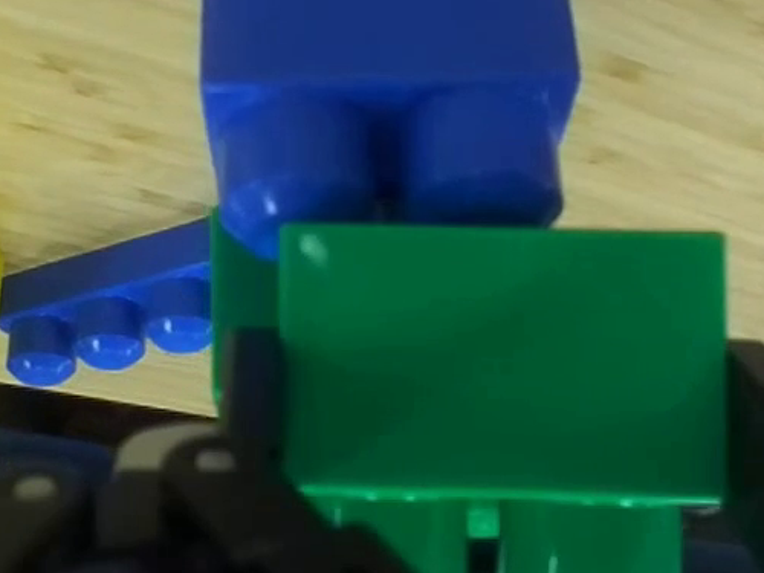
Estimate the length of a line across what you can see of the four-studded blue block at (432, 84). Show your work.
Actual size ~ 6.3 cm
Edges: (202, 92), (578, 79)
Size in pixels = sqrt((578 - 202)**2 + (92 - 79)**2) = 376 px
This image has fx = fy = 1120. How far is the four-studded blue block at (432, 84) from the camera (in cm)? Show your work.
Distance = focal length * actual size / size in pixels = 1120 * 6.3 / 376 = 18.8 cm
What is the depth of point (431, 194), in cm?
18.4
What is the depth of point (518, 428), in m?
0.153
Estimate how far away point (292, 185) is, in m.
0.182
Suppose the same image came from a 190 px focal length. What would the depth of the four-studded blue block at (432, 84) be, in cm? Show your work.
Distance = focal length * actual size / size in pixels = 190 * 6.3 / 376 = 3.2 cm
